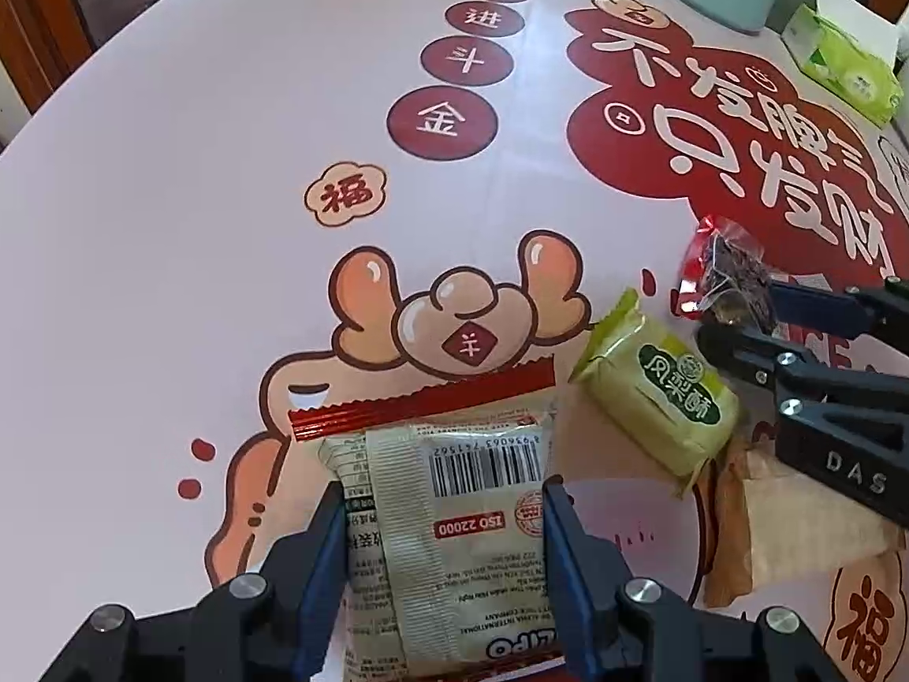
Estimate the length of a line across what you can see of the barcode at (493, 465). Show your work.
True size ≈ 2.5 cm
Edges: (431, 474), (538, 460)
Apparent size = sqrt((538 - 431)^2 + (474 - 460)^2) = 108 px
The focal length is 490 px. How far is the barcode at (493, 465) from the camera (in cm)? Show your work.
Depth = focal length * true size / apparent size = 490 * 2.5 / 108 = 11.3 cm
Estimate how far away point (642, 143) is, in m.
0.225
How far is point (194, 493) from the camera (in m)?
0.145
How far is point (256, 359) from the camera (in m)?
0.164
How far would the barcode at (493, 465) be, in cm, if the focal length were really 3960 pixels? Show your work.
Depth = focal length * true size / apparent size = 3960 * 2.5 / 108 = 91.7 cm
